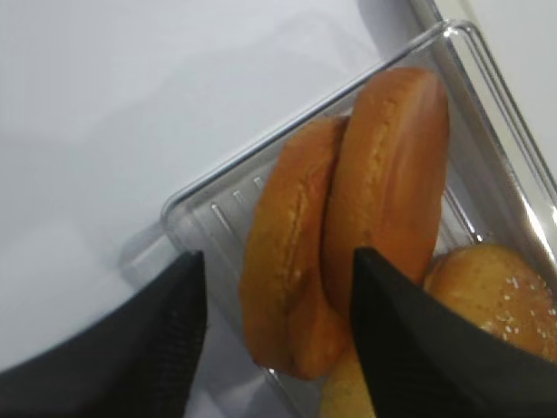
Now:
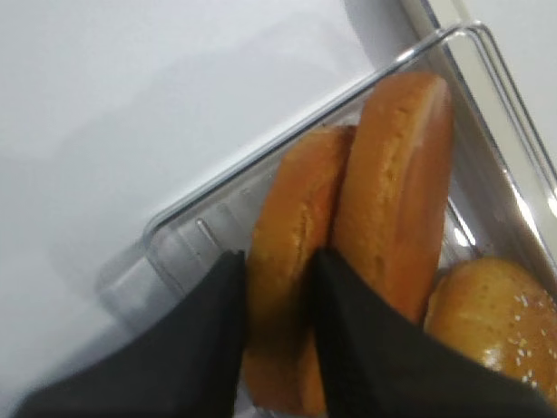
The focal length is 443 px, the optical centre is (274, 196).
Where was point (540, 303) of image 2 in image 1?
[531, 286]
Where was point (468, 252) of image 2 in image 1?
[467, 239]
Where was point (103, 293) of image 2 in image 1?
[126, 266]
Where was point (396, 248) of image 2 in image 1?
[386, 224]
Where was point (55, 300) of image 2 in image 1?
[82, 272]
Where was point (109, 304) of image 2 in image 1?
[130, 277]
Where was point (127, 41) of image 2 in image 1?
[150, 38]
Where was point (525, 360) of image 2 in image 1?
[512, 336]
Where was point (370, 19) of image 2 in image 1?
[375, 18]
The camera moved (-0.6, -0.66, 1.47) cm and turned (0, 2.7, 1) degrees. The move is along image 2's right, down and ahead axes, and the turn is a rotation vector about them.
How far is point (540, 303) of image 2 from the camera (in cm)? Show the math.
Same point in image 1: (531, 286)
Lens distortion: small
Corrected for the turn = (531, 286) rotated by (0, -2.7, -1) degrees = (505, 279)
Shift in x = 505 - 540 = -35 px
Pixels from centre = 505 - 274 = 231 px
Depth = (focal length × move right - pixels from centre × move ahead) / shift = (443 × (-0.6) - 231 × 1.47) / (-35) = (-265.8 - 339.57) / (-35) = -605.37 / (-35) = 17.3 cm
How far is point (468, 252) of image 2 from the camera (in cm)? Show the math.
Same point in image 1: (467, 239)
Lens distortion: small
Corrected for the turn = (467, 239) rotated by (0, -2.7, -1) degrees = (443, 235)
Shift in x = 443 - 468 = -25 px
Pixels from centre = 443 - 274 = 169 px
Depth = (focal length × move right - pixels from centre × move ahead) / shift = (443 × (-0.6) - 169 × 1.47) / (-25) = (-265.8 - 248.43) / (-25) = -514.23 / (-25) = 20.6 cm
